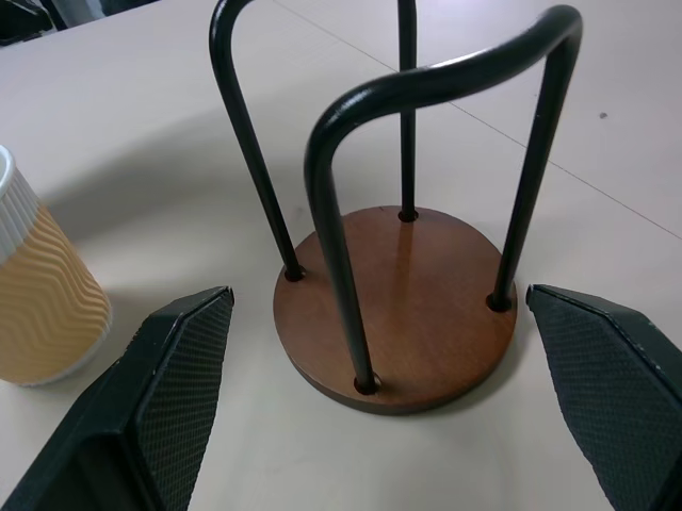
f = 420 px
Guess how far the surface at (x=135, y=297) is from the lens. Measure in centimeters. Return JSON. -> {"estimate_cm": 21.5}
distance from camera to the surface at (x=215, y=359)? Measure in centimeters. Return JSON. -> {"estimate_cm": 8.8}
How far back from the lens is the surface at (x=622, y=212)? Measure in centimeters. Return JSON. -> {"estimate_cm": 21.5}
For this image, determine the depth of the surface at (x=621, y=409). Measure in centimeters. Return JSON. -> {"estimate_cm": 6.8}
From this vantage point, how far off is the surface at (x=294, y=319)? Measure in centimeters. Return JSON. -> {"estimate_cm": 18.7}
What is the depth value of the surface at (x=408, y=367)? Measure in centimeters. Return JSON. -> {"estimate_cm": 16.6}
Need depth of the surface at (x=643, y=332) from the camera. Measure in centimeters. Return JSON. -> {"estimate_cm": 7.0}
